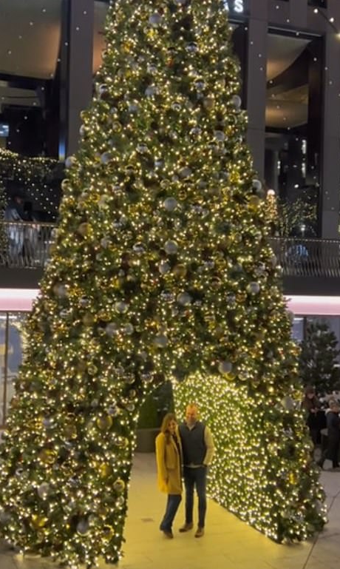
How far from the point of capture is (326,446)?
1257cm

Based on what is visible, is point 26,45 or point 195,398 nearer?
point 195,398

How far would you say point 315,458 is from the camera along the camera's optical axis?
512 inches

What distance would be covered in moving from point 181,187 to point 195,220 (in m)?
0.39

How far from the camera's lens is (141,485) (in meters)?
10.8

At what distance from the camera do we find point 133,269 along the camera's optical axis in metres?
7.61

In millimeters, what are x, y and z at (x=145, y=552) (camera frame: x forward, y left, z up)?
(7759, 258, -2845)

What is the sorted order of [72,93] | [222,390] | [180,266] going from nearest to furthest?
1. [180,266]
2. [222,390]
3. [72,93]

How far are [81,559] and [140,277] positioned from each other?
287 centimetres

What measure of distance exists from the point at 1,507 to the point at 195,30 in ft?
18.4

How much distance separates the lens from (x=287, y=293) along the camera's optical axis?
17.5 metres

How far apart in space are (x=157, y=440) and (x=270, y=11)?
16453 millimetres

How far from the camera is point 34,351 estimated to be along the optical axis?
7837 mm

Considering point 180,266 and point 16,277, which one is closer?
point 180,266

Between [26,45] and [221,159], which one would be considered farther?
[26,45]

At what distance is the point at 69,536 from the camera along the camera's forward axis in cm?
733

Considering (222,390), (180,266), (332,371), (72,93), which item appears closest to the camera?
(180,266)

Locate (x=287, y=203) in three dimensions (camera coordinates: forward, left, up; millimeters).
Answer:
(25230, -4132, 2846)

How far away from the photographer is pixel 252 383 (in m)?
7.97

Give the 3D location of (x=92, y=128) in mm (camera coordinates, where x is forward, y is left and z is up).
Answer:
(7957, 878, 1756)

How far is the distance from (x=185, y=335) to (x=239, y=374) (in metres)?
0.73

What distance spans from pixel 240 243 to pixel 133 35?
2.60 metres

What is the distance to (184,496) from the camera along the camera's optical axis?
32.9 feet
